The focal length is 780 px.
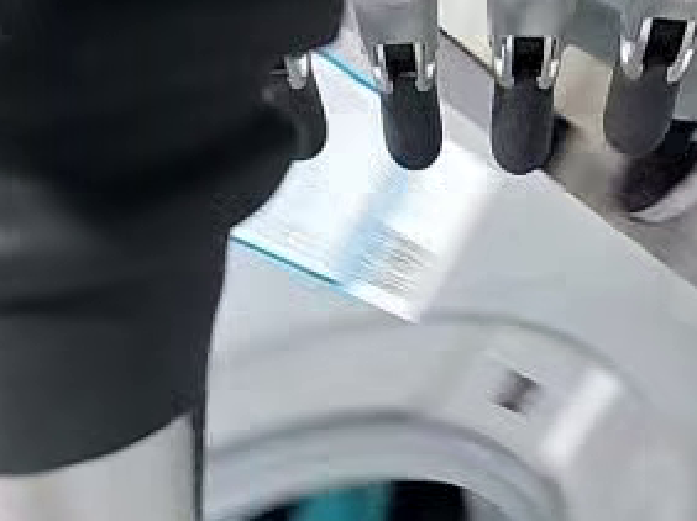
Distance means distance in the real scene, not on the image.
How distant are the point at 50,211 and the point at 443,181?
0.242 meters

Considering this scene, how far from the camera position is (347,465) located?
13.05 inches

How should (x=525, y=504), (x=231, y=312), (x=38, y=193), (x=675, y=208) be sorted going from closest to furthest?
1. (x=38, y=193)
2. (x=231, y=312)
3. (x=525, y=504)
4. (x=675, y=208)

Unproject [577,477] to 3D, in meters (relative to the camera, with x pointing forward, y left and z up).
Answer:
(0.390, -0.120, -0.114)

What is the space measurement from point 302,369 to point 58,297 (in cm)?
23.9

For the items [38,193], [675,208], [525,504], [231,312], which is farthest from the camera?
[675,208]

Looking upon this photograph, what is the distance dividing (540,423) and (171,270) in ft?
1.060

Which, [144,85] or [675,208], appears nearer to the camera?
[144,85]

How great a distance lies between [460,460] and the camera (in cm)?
35.7

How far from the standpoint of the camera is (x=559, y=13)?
128 mm

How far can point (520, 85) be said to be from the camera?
0.144 m

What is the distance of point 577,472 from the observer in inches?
15.27

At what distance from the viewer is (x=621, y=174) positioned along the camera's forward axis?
837 millimetres

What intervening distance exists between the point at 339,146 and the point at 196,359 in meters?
0.203

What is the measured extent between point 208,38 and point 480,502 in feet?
1.151

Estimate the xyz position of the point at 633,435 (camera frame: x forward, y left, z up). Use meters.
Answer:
(0.390, -0.150, -0.092)

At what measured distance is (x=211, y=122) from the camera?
0.227ft

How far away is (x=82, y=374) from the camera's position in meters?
0.069

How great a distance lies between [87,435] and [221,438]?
238 millimetres

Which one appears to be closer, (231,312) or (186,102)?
(186,102)

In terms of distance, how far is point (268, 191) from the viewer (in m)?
0.081

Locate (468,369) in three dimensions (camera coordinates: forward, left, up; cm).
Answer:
(33.5, -5.2, -4.7)
